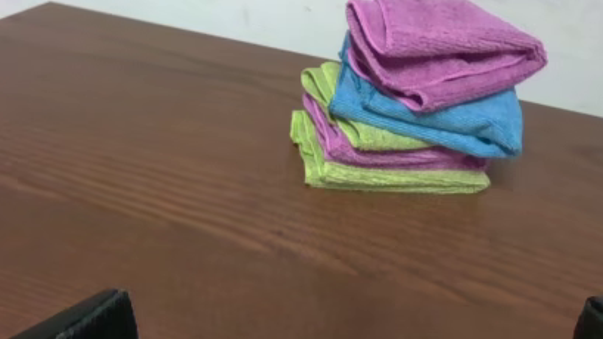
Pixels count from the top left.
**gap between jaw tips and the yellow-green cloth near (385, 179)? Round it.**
Roughly 0.30m.

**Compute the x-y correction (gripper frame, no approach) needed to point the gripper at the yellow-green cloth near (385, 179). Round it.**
Right by 0.03m, down by 0.12m.

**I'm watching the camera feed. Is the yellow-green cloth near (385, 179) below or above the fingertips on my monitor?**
Above.

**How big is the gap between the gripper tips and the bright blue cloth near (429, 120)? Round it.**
0.29m.

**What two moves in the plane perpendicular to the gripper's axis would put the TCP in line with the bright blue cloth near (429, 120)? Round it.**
Right by 0.06m, down by 0.07m.

